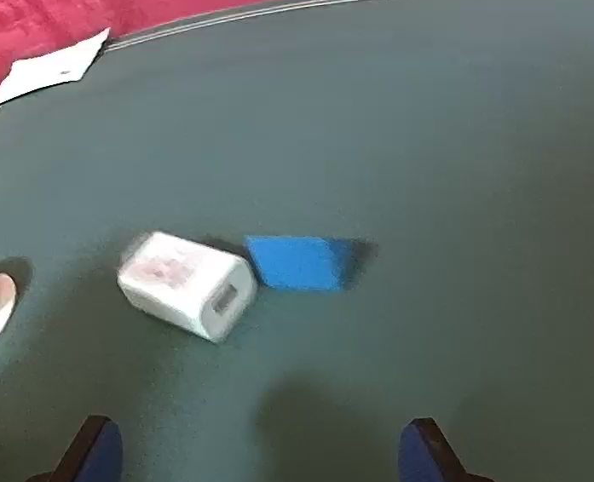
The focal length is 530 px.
Along the viewing direction, how far away is the spot at pixel (539, 408)? Reply in plain English.
Looking through the camera, the spot at pixel (539, 408) is about 14.0 centimeters away.

Find how much deeper the spot at pixel (43, 77) is than the spot at pixel (82, 392) in this image. Reply in plain English.
The spot at pixel (43, 77) is farther from the camera than the spot at pixel (82, 392) by 30.7 centimeters.

Does the spot at pixel (251, 71) appear closer to the camera than the spot at pixel (360, 105) in this picture? True or false?
false

Depth to the spot at pixel (136, 290), please. Reply in plain English.
Along the camera's viewing axis, the spot at pixel (136, 290) is 18.8 centimeters out.

What's the range from the camera to the spot at pixel (347, 269)? Reply in plain English.
The camera depth at the spot at pixel (347, 269) is 19.8 centimeters.

Determine the distance from the spot at pixel (43, 77) to the spot at pixel (82, 392). Reply in plain English.
The distance from the spot at pixel (43, 77) to the spot at pixel (82, 392) is 42.6 centimeters.

